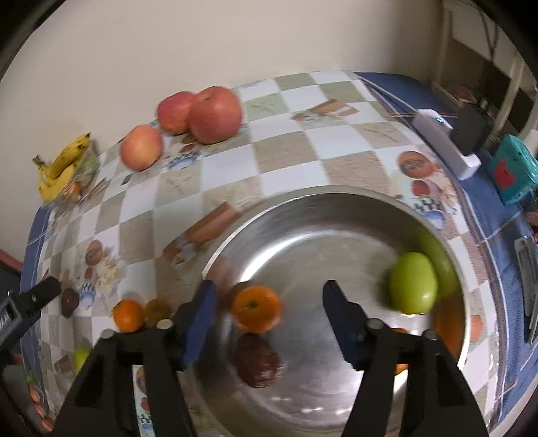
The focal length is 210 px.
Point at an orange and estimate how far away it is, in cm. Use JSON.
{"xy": [257, 313], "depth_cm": 13.7}
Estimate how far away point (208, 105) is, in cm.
21.1
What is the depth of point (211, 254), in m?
0.16
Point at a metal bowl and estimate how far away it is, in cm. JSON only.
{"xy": [336, 215], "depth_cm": 16.9}
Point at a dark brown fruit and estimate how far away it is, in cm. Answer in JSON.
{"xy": [258, 365], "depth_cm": 12.2}
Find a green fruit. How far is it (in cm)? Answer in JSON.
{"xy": [414, 283], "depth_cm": 11.9}
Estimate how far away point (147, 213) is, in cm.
22.3
